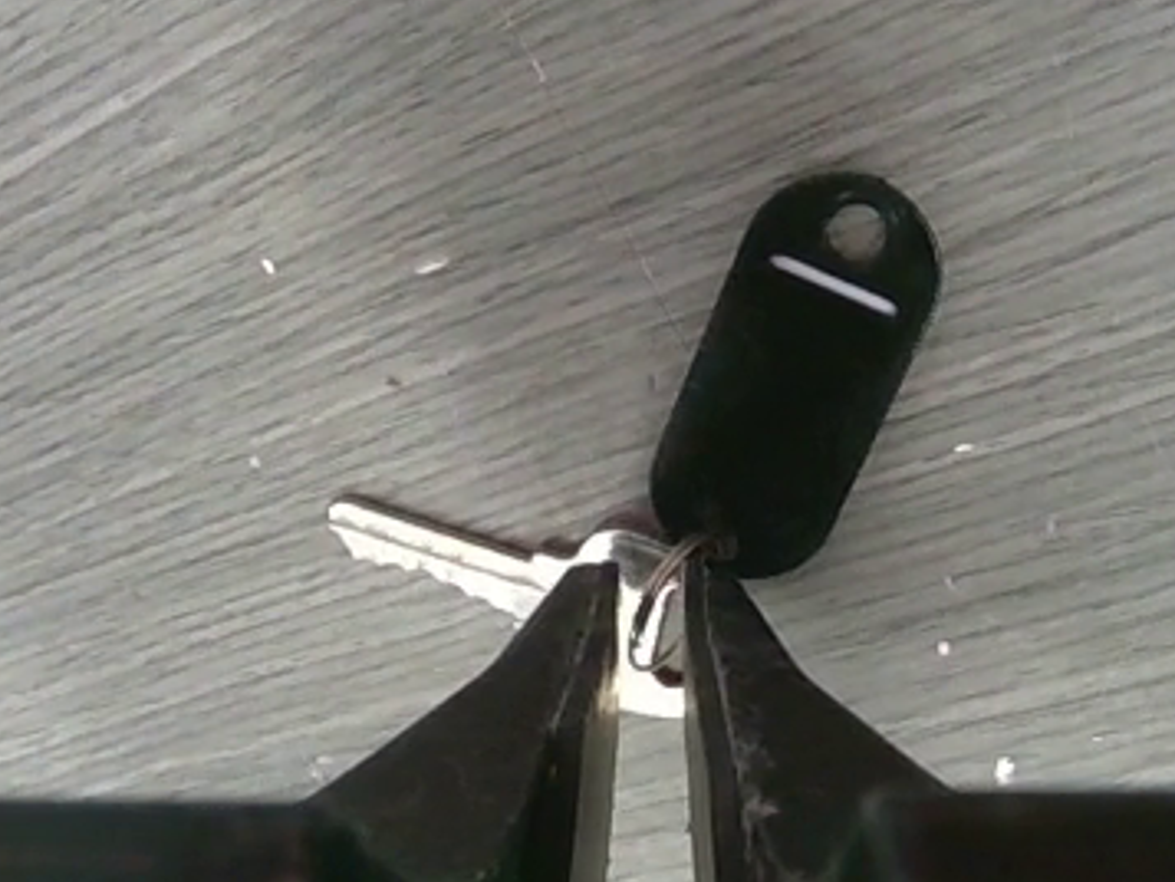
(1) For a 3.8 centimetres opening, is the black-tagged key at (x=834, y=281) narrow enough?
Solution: Yes
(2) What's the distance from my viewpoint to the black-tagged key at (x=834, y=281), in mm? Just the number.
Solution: 138
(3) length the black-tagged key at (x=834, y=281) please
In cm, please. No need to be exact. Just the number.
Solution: 4
